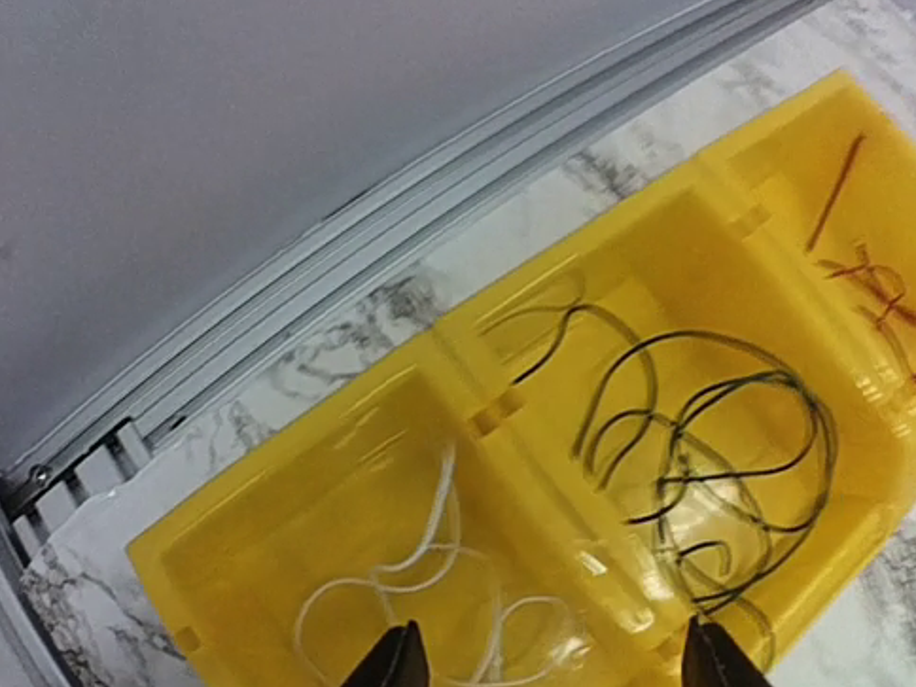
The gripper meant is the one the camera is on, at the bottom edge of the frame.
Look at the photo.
To line the gripper up with the yellow three-compartment bin near 703,254 in its own frame, it must move one centimetre up.
To grasp the yellow three-compartment bin near 703,254, the jaws have to slide right.
Measured sideways from the fingers, the position of the yellow plastic compartment bin near 330,502 is nine centimetres left.
Looking down the gripper's axis, the fingertips are behind the yellow plastic compartment bin near 330,502 by thirteen centimetres.
For the fingertips to be even with the yellow three-compartment bin near 703,254, the arm must advance eighteen centimetres.
